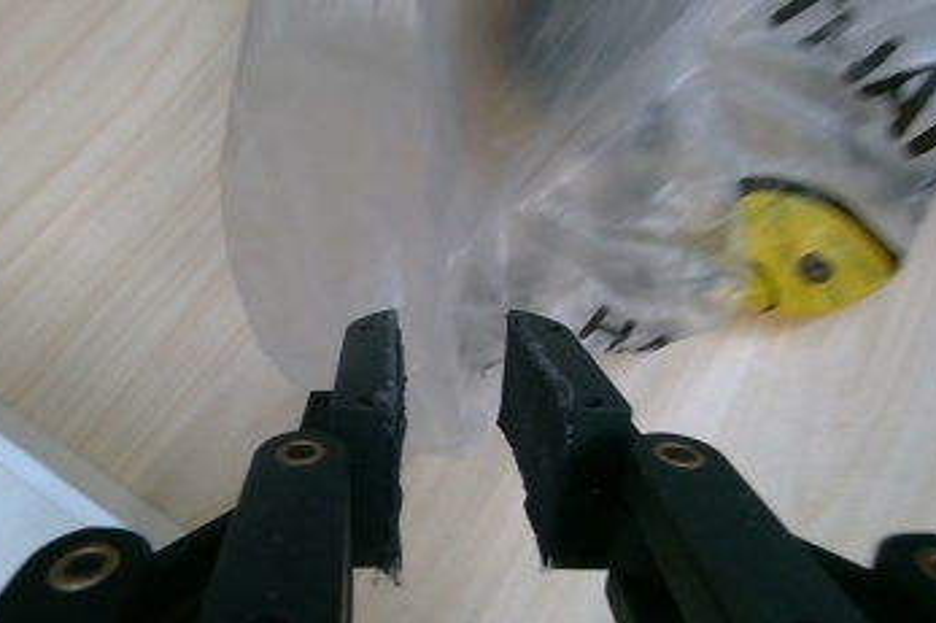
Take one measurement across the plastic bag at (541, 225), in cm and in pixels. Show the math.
Actual size ~ 24.8 cm
Edge pixels: (225, 225), (915, 225)
Size in pixels = 915 - 225 = 690 px
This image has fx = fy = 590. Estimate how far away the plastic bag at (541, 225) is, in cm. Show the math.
Depth = focal length * actual size / size in pixels = 590 * 24.8 / 690 = 21.2 cm
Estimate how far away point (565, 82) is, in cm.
21.0
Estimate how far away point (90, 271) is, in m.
0.21
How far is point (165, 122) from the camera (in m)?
0.23
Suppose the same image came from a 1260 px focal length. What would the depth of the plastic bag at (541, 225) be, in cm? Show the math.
Depth = focal length * actual size / size in pixels = 1260 * 24.8 / 690 = 45.3 cm
